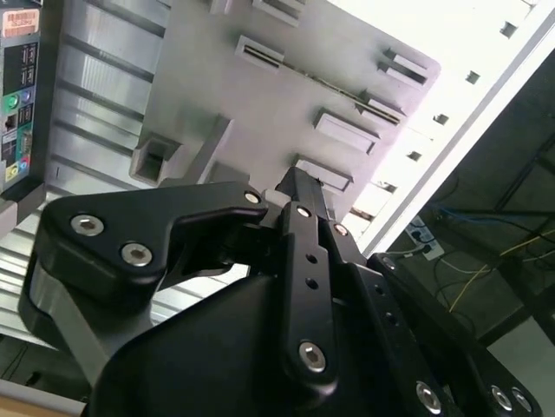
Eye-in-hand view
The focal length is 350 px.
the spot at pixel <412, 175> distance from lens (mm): 339
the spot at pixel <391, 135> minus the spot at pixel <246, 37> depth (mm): 58
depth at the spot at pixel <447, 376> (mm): 93
